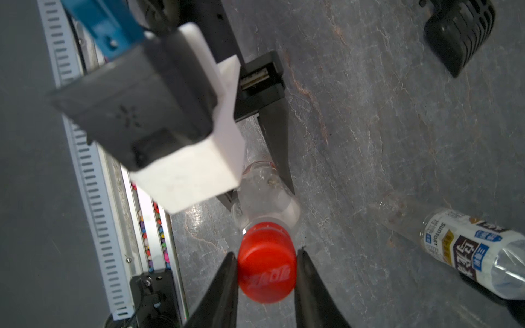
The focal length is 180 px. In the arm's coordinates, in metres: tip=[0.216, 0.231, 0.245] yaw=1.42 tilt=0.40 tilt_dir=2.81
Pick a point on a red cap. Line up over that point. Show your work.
Red cap: pixel (267, 251)
Going straight down, the gripper lands at: (265, 264)
Offset right in the image: about 0.000 m
Offset up in the image: about 0.012 m
Image right, in the arm's axes = (cos(yaw), sin(yaw)) = (cos(1.42), sin(1.42)) = (0.150, 0.989)
Image up, in the arm's axes = (-sin(yaw), cos(yaw)) = (-0.989, 0.150)
Move = offset right * image right + offset up * image up = 0.000 * (0.150, 0.989) + 0.012 * (-0.989, 0.150) = (-0.012, 0.002) m
Target = tip + move = (0.216, 0.231) + (-0.012, 0.002) = (0.204, 0.233) m
Distance to move = sqrt((-0.012)^2 + 0.002^2) = 0.012 m
Lined up already (within 0.02 m)? 0.012 < 0.02, so yes
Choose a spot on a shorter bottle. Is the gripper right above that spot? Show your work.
Shorter bottle: pixel (482, 248)
Going straight down, the gripper lands at: (265, 264)
Offset right in the image: about 0.226 m
Offset up in the image: about -0.040 m, ignoring height (the point only appears above the landing spot because of the viewpoint)
Image right, in the arm's axes = (cos(yaw), sin(yaw)) = (cos(1.42), sin(1.42)) = (0.150, 0.989)
Image up, in the arm's axes = (-sin(yaw), cos(yaw)) = (-0.989, 0.150)
Move = offset right * image right + offset up * image up = 0.226 * (0.150, 0.989) + (-0.040) * (-0.989, 0.150) = (0.073, 0.218) m
Target = tip + move = (0.216, 0.231) + (0.073, 0.218) = (0.289, 0.449) m
Distance to move = sqrt(0.073^2 + 0.218^2) = 0.230 m
Lined up (within 0.02 m)? 0.230 >= 0.02, so no
